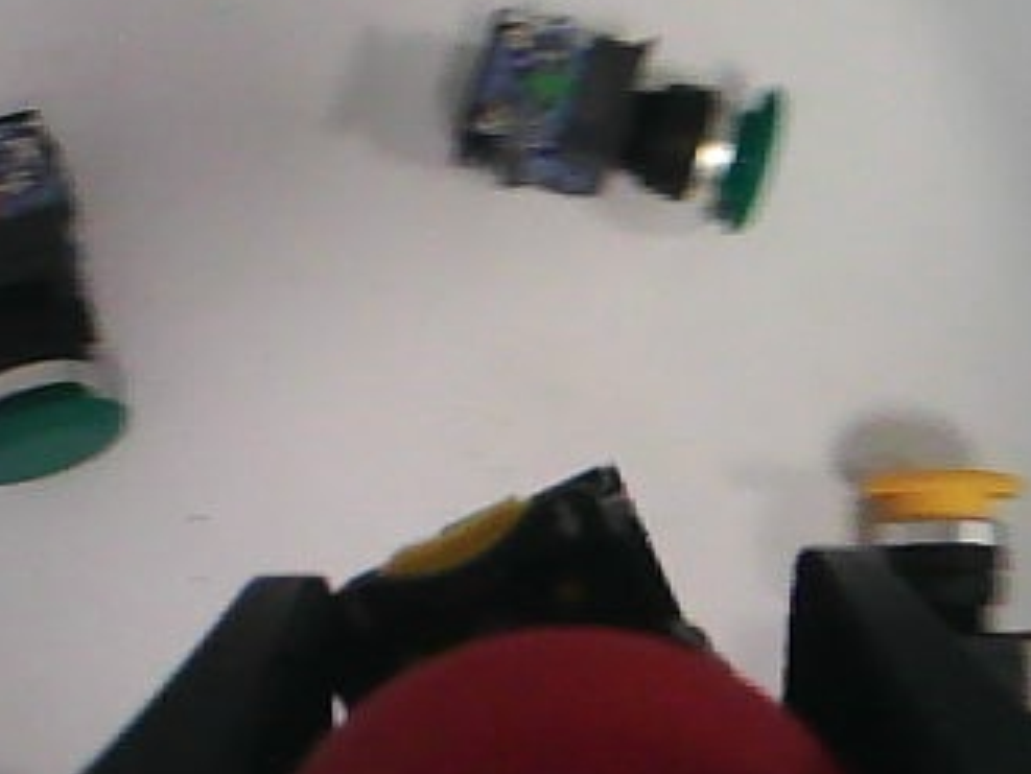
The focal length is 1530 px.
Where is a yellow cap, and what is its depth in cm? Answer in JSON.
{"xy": [926, 490], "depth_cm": 35.1}
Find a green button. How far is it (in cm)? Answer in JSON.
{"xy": [36, 434], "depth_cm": 32.6}
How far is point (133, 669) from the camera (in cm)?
33.9
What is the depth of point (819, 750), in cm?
8.9
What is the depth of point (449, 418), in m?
0.367
